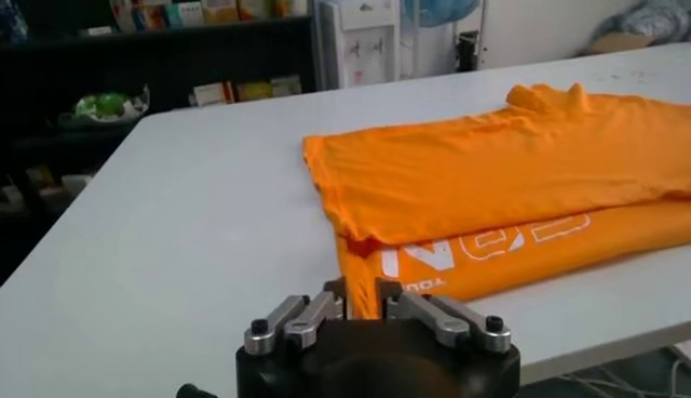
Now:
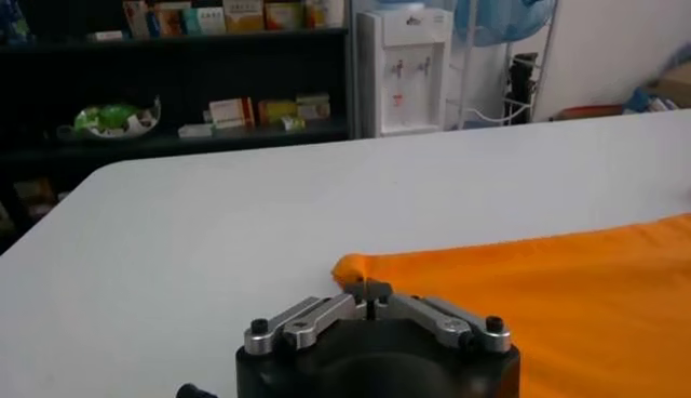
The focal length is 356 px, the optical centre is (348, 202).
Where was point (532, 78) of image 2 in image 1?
[475, 53]
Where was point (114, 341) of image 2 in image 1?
[191, 175]
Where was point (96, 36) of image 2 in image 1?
[88, 31]
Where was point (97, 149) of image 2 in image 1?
[96, 134]
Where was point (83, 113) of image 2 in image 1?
[82, 101]
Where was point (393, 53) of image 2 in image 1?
[351, 36]
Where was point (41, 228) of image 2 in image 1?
[125, 146]
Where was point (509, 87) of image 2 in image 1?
[457, 62]
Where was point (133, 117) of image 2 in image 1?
[127, 102]
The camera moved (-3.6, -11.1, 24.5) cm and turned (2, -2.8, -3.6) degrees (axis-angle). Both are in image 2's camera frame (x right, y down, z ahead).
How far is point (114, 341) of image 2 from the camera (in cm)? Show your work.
Same point in image 1: (191, 175)
Lens distortion: small
Without the rotation = (191, 175) rotated by (-2, 2.8, 3.6) degrees = (213, 179)
Parallax in y = 179 - 341 = -162 px
Pixels from centre = 179 - 202 = -23 px
Depth = (focal length * move down - pixels from centre * move ahead) / parallax = (356 * (-11.1) - (-23) * 24.5) / (-162) = (-3951.6 - (-563.5)) / (-162) = -3388.1 / (-162) = 20.9 cm
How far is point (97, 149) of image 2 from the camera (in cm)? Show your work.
Same point in image 1: (96, 134)
Lens distortion: small
Without the rotation = (96, 134) rotated by (-2, 2.8, 3.6) degrees = (127, 134)
Parallax in x = 127 - 97 = 30 px
Pixels from centre = 127 - 348 = -221 px
Depth = (focal length * move right - pixels from centre * move ahead) / parallax = (356 * (-3.6) - (-221) * 24.5) / 30 = (-1281.6 - (-5414.5)) / 30 = 4132.9 / 30 = 137.8 cm
